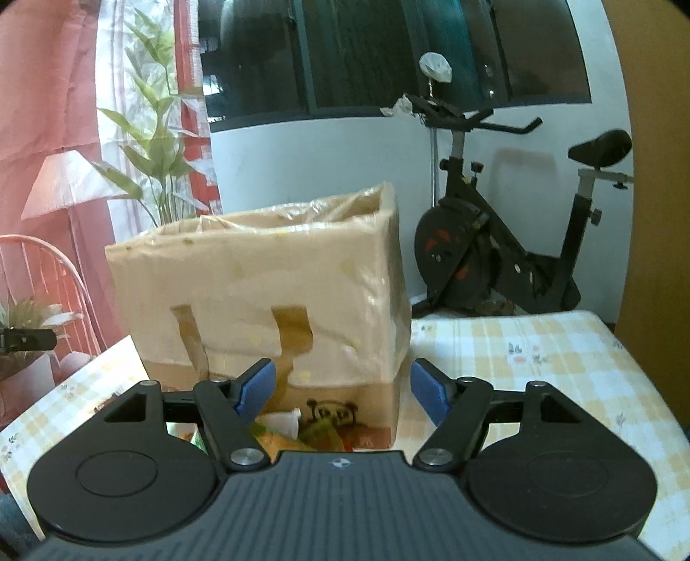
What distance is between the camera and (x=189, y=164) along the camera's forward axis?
0.80m

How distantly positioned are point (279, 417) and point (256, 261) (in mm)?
149

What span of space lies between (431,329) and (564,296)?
0.81 metres

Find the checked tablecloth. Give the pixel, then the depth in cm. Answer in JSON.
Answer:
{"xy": [540, 366], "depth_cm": 35.0}

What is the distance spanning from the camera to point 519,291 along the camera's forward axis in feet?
3.62

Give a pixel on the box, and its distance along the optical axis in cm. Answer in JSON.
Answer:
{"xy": [258, 303], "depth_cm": 24.6}

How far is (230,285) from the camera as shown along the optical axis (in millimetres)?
246

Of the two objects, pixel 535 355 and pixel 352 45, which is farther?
pixel 352 45

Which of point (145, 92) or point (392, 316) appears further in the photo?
point (145, 92)

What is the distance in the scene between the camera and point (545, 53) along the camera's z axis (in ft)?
3.02

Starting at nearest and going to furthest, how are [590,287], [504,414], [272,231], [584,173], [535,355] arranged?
[504,414] < [272,231] < [535,355] < [584,173] < [590,287]

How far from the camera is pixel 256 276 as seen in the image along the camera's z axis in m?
0.24

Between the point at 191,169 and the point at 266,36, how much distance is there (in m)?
0.99

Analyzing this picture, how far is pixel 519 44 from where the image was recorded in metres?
1.03

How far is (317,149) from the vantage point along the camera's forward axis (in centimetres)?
133.7

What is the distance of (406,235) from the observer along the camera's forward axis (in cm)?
166.2

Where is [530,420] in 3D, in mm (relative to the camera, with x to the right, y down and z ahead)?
(46, 33, 64)

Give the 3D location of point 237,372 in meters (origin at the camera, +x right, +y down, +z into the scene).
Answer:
(-0.095, 0.080, 0.279)

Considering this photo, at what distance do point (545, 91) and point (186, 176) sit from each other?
1.47 metres
